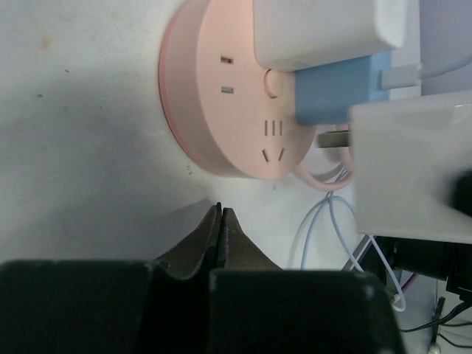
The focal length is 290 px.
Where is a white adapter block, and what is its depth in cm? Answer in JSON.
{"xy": [300, 33], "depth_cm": 11.2}
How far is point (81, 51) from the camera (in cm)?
11.0
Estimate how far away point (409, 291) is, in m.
0.52
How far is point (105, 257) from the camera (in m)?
0.12
